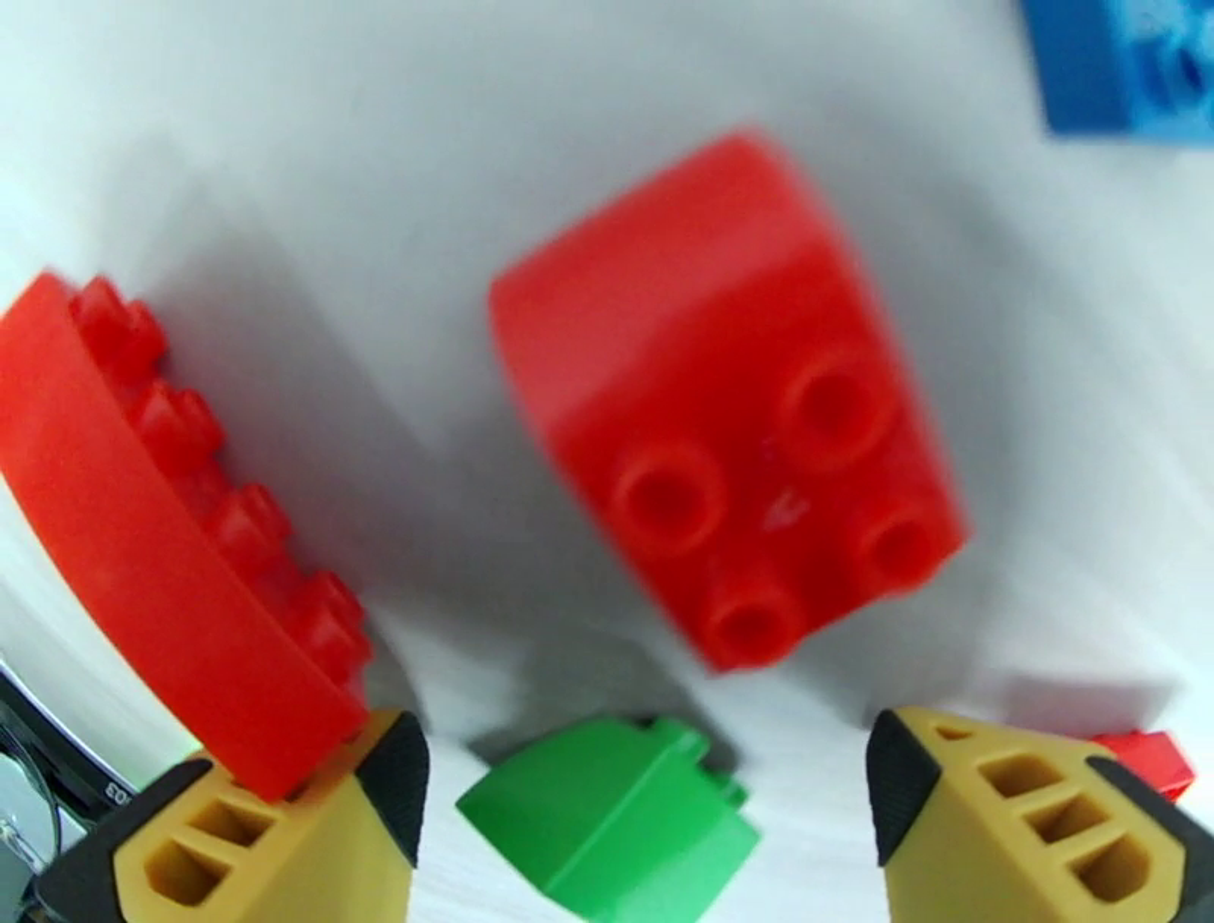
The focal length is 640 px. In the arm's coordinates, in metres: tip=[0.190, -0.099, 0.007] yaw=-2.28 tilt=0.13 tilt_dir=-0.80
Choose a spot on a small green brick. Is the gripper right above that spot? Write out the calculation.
Small green brick: at (607, 820)
Spot straight below the gripper: (638, 767)
Gap right in the image: about -0.005 m
Gap up in the image: about 0.004 m
Image right, in the arm's axes = (cos(yaw), sin(yaw)) = (cos(-2.28), sin(-2.28)) = (-0.651, -0.759)
Image up, in the arm's axes = (-sin(yaw), cos(yaw)) = (0.759, -0.651)
Move = gap right * image right + gap up * image up = -0.005 * (-0.651, -0.759) + 0.004 * (0.759, -0.651) = (0.006, 0.001) m
Target = tip + move = (0.190, -0.099) + (0.006, 0.001) = (0.196, -0.098) m
Length of the move = sqrt(0.006^2 + 0.001^2) = 0.006 m
Lined up (within 0.02 m)? 0.006 < 0.02, so yes
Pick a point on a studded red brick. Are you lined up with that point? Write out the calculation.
Studded red brick: at (167, 532)
Spot straight below the gripper: (638, 767)
Gap right in the image: about -0.050 m
Gap up in the image: about 0.051 m
Image right, in the arm's axes = (cos(yaw), sin(yaw)) = (cos(-2.28), sin(-2.28)) = (-0.651, -0.759)
Image up, in the arm's axes = (-sin(yaw), cos(yaw)) = (0.759, -0.651)
Move = gap right * image right + gap up * image up = -0.050 * (-0.651, -0.759) + 0.051 * (0.759, -0.651) = (0.071, 0.005) m
Target = tip + move = (0.190, -0.099) + (0.071, 0.005) = (0.261, -0.094) m
Length of the move = sqrt(0.071^2 + 0.005^2) = 0.071 m
Lined up (within 0.02 m)? 0.071 >= 0.02, so no
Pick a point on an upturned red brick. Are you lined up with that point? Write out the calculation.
Upturned red brick: at (729, 393)
Spot straight below the gripper: (638, 767)
Gap right in the image: about 0.005 m
Gap up in the image: about 0.063 m
Image right, in the arm's axes = (cos(yaw), sin(yaw)) = (cos(-2.28), sin(-2.28)) = (-0.651, -0.759)
Image up, in the arm's axes = (-sin(yaw), cos(yaw)) = (0.759, -0.651)
Move = gap right * image right + gap up * image up = 0.005 * (-0.651, -0.759) + 0.063 * (0.759, -0.651) = (0.045, -0.045) m
Target = tip + move = (0.190, -0.099) + (0.045, -0.045) = (0.235, -0.144) m
Length of the move = sqrt(0.045^2 + (-0.045)^2) = 0.064 m
Lined up (within 0.02 m)? 0.064 >= 0.02, so no
